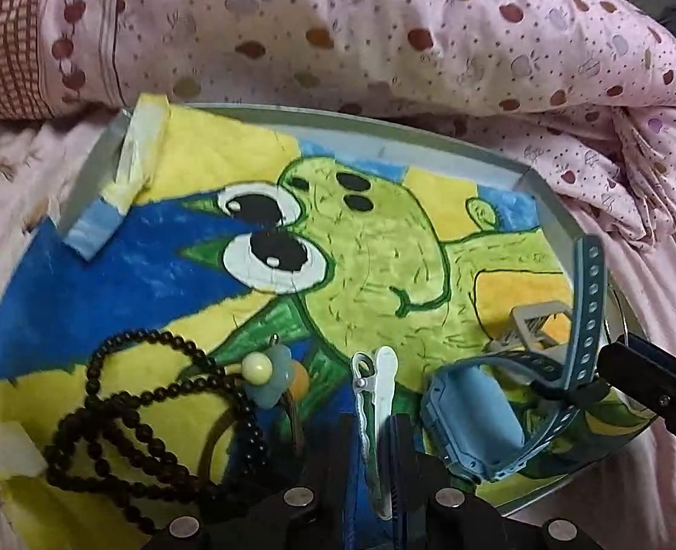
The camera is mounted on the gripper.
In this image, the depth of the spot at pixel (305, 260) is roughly 194 mm.
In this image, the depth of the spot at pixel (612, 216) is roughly 332 mm.
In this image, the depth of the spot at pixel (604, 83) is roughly 222 mm.
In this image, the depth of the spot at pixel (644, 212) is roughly 326 mm.
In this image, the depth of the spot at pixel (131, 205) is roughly 184 mm.
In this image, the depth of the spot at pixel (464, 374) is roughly 152 mm.
